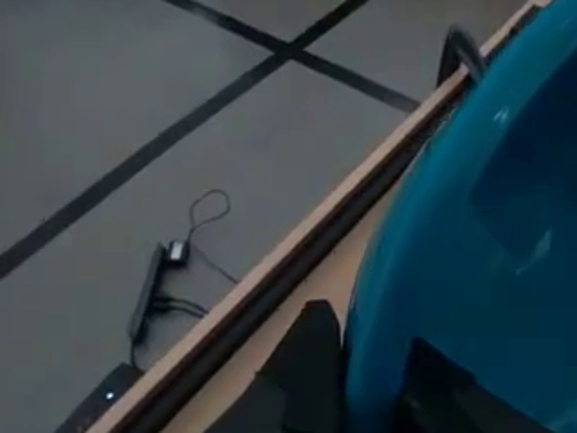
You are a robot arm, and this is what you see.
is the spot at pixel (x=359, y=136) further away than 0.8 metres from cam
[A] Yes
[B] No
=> A
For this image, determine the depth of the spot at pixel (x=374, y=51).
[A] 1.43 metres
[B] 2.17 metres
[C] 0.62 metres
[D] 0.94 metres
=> B
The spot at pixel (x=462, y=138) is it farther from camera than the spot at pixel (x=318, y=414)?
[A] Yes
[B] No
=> A
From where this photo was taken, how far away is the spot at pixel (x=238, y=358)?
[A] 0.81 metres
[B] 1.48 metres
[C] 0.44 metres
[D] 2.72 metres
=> C
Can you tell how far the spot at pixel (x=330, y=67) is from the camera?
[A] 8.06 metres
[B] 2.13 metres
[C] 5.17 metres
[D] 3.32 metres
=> B
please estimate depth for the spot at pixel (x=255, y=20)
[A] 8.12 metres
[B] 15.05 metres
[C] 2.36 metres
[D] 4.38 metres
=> C
